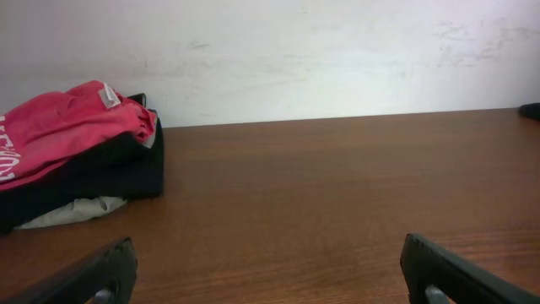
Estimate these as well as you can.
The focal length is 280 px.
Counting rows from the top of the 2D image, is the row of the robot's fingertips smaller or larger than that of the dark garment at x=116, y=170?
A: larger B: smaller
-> A: larger
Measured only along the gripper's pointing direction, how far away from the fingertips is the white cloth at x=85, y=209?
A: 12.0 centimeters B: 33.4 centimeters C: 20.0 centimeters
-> C: 20.0 centimeters
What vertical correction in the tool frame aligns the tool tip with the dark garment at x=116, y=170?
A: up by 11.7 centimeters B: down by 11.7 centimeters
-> B: down by 11.7 centimeters
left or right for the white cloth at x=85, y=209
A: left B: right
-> A: left
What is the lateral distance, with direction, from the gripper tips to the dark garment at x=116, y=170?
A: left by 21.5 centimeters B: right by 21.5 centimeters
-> A: left by 21.5 centimeters
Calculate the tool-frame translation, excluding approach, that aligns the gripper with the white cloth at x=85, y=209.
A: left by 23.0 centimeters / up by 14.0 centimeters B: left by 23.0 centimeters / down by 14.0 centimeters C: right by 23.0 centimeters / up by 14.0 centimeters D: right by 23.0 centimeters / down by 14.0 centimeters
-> B: left by 23.0 centimeters / down by 14.0 centimeters
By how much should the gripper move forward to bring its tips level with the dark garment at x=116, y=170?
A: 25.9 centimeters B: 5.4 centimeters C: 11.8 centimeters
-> A: 25.9 centimeters
